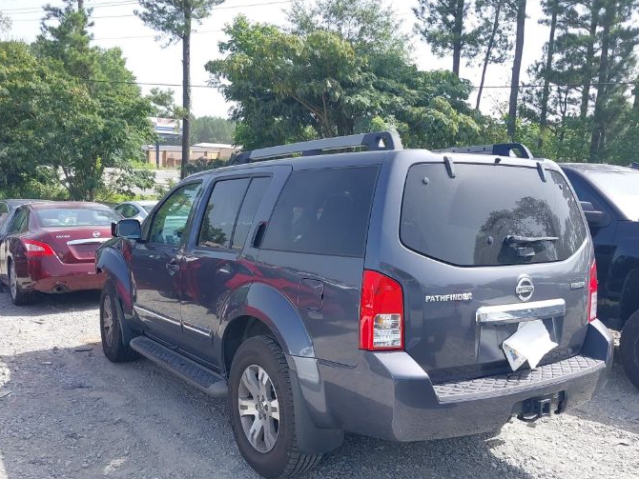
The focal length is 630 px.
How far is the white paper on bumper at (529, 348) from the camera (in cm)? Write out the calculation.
Opposite edges: (509, 364), (546, 327)
Real span ≈ 28.3 cm
Span in pixels = √((546 − 509)² + (364 − 327)²) = 52 px
Distance from the camera = focal length × real span ÷ span in pixels = 630 × 28.3 ÷ 52 = 342.9 cm
